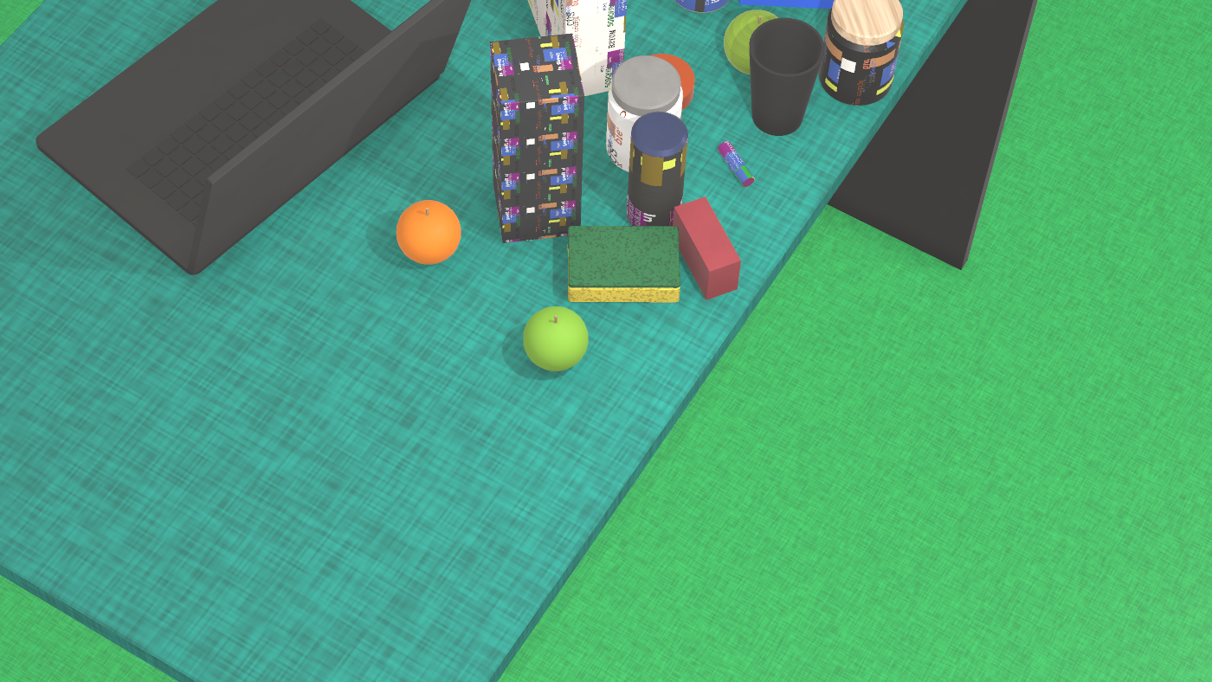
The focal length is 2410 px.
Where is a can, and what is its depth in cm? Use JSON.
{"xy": [656, 169], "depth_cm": 224.2}
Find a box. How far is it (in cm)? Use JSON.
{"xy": [537, 136], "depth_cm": 219.2}
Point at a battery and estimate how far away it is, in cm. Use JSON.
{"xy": [736, 164], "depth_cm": 236.9}
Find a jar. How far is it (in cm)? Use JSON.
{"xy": [638, 99], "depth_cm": 229.0}
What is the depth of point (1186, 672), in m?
2.989
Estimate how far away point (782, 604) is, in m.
3.025
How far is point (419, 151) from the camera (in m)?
2.384
